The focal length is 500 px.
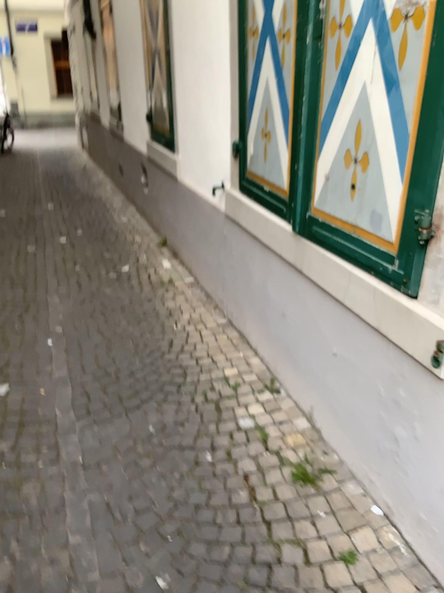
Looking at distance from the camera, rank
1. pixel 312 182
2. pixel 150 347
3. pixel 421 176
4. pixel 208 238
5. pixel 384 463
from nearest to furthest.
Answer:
pixel 421 176, pixel 384 463, pixel 312 182, pixel 150 347, pixel 208 238

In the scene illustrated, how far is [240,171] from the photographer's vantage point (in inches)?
106

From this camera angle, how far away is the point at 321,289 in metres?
2.00

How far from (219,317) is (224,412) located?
1.01 metres

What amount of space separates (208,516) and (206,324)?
153 cm

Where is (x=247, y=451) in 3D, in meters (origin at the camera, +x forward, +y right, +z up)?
(2.13, 0.10, -0.67)

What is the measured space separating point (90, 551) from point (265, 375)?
1.22 metres

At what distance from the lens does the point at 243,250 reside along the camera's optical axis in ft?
9.34

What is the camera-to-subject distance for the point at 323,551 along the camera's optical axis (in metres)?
1.66

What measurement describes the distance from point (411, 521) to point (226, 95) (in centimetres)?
224

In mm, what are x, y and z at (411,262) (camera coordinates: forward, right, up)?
(1462, 552, 96)

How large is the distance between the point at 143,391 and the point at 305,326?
942mm

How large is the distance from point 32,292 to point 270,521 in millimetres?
2798

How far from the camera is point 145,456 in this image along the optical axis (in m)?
2.15

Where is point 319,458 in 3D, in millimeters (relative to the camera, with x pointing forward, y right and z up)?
(2057, 396, -674)

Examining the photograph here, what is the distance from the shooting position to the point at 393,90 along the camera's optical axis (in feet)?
4.73

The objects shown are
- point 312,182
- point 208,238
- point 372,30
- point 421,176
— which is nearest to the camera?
point 421,176

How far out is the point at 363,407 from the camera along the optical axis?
5.97 feet

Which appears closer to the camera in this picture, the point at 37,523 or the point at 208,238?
the point at 37,523

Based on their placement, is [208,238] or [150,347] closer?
[150,347]

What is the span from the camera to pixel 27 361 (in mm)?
2910

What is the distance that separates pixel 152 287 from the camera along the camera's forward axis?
3887mm

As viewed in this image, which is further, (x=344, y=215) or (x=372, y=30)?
(x=344, y=215)
